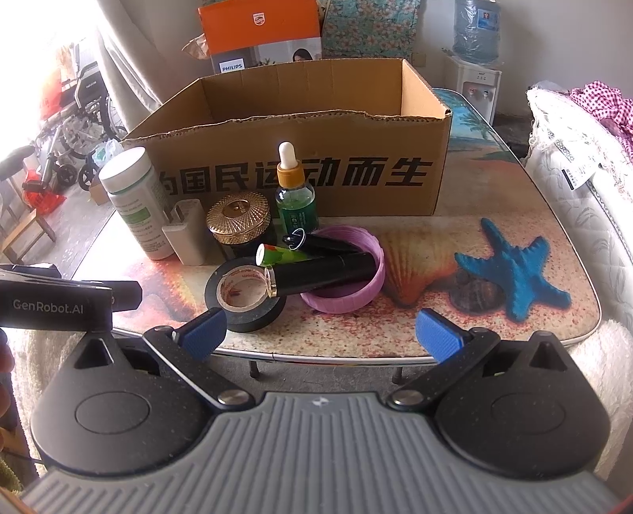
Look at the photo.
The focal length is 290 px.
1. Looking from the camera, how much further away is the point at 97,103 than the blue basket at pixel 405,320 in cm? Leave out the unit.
no blue basket in this image
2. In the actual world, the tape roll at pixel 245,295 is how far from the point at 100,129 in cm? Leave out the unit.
184.3
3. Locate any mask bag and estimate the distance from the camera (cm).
not found
